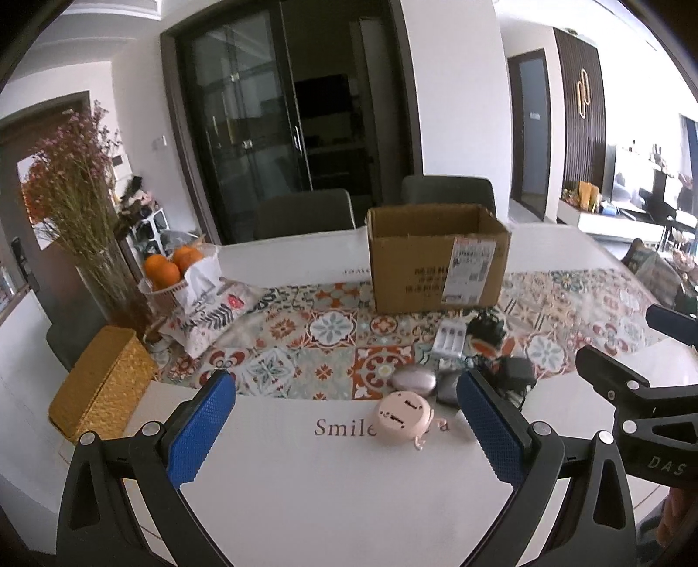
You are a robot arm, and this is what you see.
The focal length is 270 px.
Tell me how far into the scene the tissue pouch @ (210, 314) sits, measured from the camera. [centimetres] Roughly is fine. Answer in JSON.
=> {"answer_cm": 47}
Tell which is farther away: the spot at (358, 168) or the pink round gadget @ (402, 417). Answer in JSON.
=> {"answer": "spot at (358, 168)"}
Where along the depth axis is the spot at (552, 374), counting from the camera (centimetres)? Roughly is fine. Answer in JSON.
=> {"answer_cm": 31}
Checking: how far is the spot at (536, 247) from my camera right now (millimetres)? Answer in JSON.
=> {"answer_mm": 620}
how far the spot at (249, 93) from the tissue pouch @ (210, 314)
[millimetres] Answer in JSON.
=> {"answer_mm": 1608}
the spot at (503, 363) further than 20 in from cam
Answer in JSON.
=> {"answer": false}
